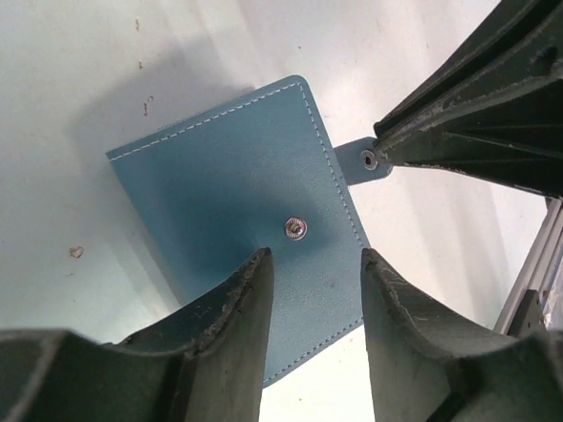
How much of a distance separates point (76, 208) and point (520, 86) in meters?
0.144

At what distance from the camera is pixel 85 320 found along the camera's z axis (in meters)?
0.140

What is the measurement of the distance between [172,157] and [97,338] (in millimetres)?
65

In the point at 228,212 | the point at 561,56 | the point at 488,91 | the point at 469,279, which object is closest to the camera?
the point at 561,56

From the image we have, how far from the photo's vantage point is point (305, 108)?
149mm

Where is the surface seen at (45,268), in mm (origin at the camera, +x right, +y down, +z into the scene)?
(-72, 18, 133)

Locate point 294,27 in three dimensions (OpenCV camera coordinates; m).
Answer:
(0.007, -0.096, 0.213)

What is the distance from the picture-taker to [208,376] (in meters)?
0.064

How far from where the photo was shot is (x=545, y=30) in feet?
0.353

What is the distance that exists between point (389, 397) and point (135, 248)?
0.342 ft

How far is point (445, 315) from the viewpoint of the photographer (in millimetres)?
83

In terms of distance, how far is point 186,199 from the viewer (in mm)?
141

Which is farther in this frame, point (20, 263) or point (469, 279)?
point (469, 279)

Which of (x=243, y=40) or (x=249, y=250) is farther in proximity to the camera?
(x=243, y=40)

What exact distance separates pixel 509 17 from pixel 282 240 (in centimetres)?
10.6

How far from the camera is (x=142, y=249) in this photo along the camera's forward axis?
154 mm

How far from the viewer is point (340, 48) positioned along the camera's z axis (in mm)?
238

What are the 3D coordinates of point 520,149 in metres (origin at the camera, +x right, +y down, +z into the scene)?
(0.087, -0.023, 0.142)

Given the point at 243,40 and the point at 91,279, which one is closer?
the point at 91,279

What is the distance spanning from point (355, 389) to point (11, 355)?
224 millimetres

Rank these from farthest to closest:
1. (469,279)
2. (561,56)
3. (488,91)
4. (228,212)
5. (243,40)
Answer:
(469,279) > (243,40) > (228,212) > (488,91) > (561,56)

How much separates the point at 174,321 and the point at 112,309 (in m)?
0.071

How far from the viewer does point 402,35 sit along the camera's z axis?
288 mm
